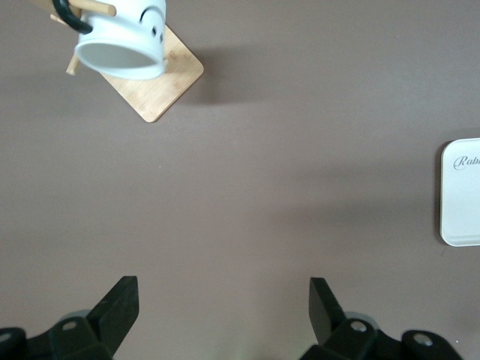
Measured sideways from the fingers, the position of the black handle at (77, 25) is 141 mm left.
In the gripper's forward direction, the gap from the tips to the black handle at (77, 25) measures 118 mm.
Measured in the wrist cam image, the white cup at (121, 45)'s vertical distance from the end effector's aim line is 187 mm up.
Measured sideways from the fingers, the position of the white cup at (121, 45) is 110 mm left.
Looking down the gripper's axis, the fingertips are behind the white cup at (121, 45) by 138 mm.
